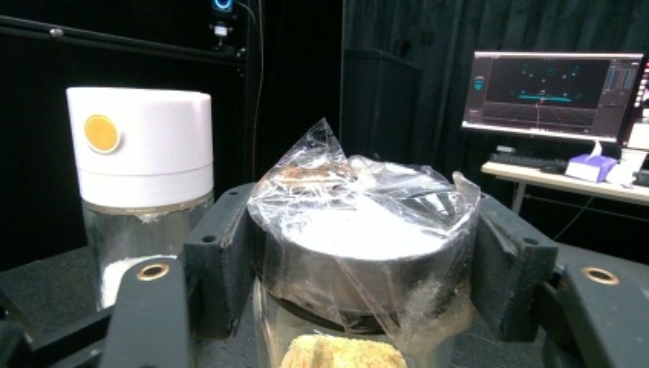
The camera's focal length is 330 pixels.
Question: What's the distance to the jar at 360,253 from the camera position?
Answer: 0.057 metres

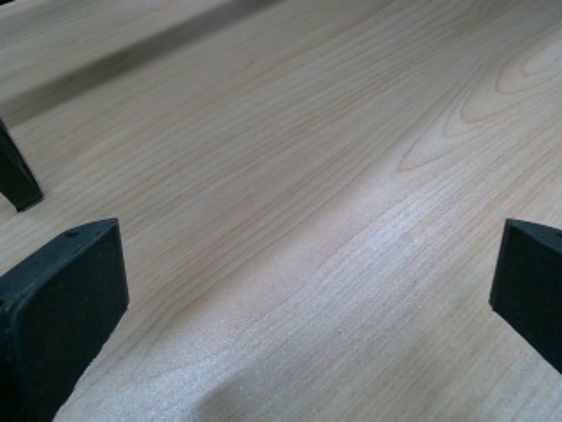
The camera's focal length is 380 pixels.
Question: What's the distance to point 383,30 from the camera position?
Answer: 0.248 metres

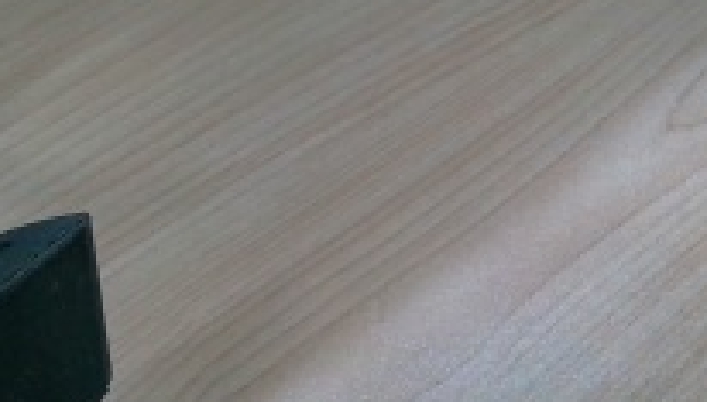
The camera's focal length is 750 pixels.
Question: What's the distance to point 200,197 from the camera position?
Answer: 0.166 metres

